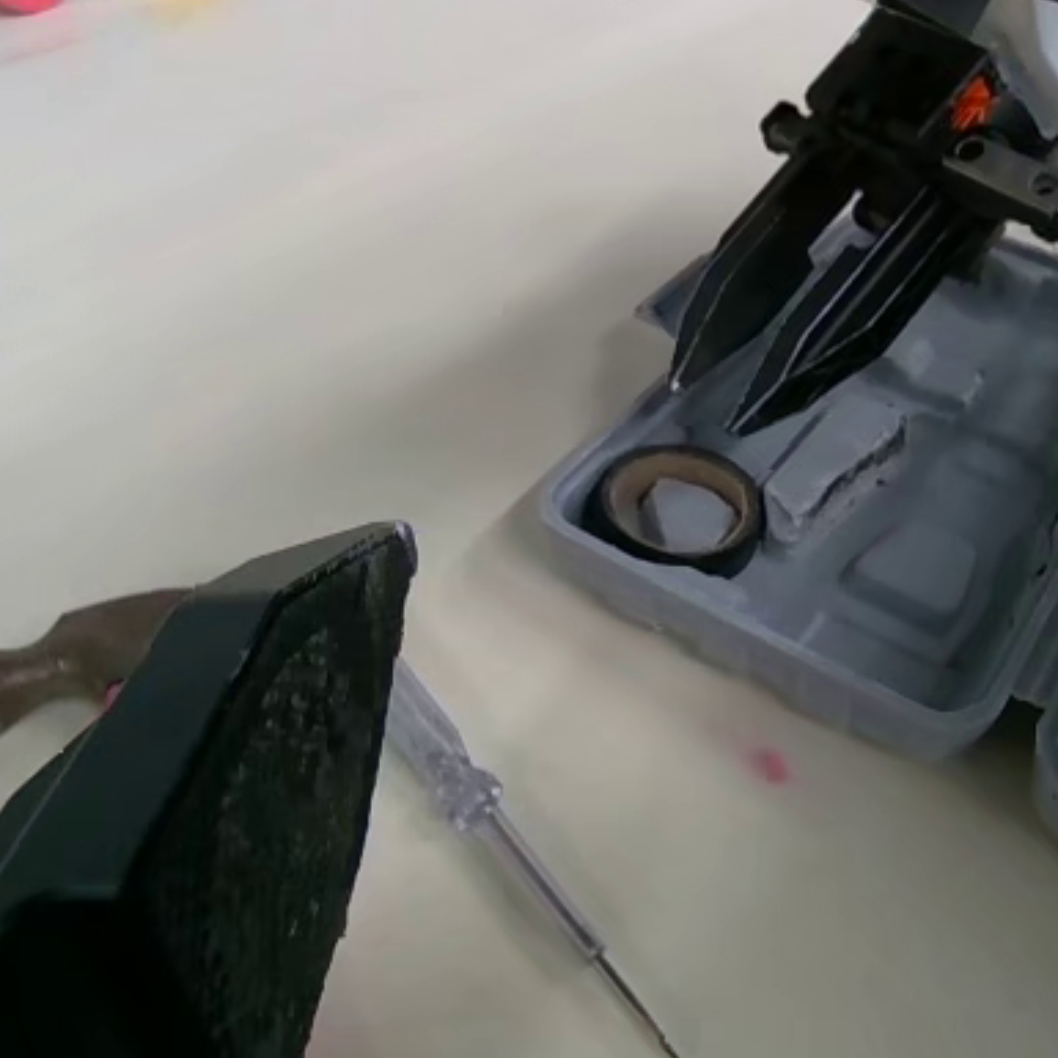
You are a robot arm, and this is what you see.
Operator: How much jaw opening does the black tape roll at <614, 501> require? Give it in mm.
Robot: 41
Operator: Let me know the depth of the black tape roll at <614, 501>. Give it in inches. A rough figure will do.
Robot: 10
